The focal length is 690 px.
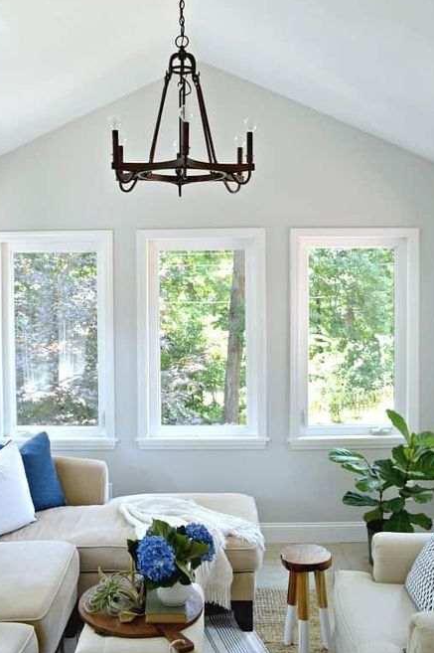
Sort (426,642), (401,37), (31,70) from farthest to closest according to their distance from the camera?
1. (31,70)
2. (401,37)
3. (426,642)

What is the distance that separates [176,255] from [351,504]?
2.00m

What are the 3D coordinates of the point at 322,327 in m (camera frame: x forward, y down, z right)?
(4.82, 0.01, 0.73)

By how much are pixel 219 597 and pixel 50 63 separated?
289cm

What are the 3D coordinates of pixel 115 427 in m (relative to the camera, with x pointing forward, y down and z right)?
(4.81, 0.70, -0.70)

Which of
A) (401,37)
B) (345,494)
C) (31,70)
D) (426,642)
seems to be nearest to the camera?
(426,642)

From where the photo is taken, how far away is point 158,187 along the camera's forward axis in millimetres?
4661

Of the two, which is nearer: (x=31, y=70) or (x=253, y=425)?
(x=31, y=70)

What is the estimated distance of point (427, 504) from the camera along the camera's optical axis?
4.83 metres

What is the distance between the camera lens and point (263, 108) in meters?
4.65

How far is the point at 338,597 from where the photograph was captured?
302 cm

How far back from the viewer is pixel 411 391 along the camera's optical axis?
4750 millimetres

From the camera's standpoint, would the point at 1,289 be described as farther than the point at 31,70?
Yes

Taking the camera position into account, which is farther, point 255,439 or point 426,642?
point 255,439

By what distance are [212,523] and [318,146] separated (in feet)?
8.33

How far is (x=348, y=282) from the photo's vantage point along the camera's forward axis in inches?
190

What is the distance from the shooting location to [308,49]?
3612 mm

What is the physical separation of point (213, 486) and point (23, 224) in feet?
7.32

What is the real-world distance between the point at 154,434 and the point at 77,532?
4.12ft

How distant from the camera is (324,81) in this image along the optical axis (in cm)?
400

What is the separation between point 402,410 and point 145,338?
1.85 meters

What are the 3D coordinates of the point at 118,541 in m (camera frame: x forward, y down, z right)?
(3.59, 1.10, -0.50)

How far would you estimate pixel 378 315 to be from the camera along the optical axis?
4834 mm
